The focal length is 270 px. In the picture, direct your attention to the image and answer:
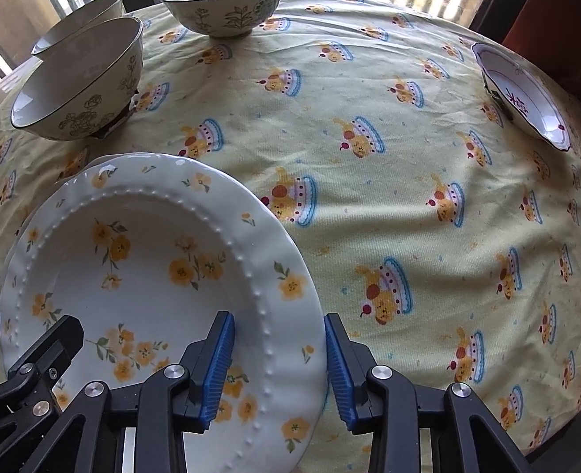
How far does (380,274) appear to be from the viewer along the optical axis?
0.520 ft

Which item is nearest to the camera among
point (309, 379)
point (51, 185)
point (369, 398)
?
point (369, 398)

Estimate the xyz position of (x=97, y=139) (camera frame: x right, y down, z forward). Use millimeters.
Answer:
(-164, -87, 180)

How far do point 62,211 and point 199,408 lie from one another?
0.444 ft

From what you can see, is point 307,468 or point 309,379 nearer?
point 309,379

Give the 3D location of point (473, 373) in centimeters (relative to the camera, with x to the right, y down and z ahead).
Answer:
(12.9, 9.2, 14.0)

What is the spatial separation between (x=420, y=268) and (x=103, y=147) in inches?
10.06

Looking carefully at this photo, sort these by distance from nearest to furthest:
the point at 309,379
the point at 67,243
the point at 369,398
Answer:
the point at 369,398 → the point at 309,379 → the point at 67,243

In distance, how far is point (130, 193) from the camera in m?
0.121

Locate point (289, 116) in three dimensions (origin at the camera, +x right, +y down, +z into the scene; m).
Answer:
(0.000, -0.090, 0.192)

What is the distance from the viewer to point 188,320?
127 millimetres

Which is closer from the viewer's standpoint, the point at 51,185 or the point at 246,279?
the point at 246,279

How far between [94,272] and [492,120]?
375 millimetres

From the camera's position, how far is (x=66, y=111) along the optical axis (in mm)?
113

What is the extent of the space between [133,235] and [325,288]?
111 millimetres

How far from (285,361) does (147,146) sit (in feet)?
0.586

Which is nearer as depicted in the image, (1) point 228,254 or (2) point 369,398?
(2) point 369,398

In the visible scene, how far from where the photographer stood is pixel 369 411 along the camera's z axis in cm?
6.3

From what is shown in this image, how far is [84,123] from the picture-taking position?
0.138 metres

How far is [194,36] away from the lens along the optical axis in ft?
0.748

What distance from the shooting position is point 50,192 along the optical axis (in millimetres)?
162

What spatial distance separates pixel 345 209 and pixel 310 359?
100 millimetres

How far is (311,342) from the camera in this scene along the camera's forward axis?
10.1cm
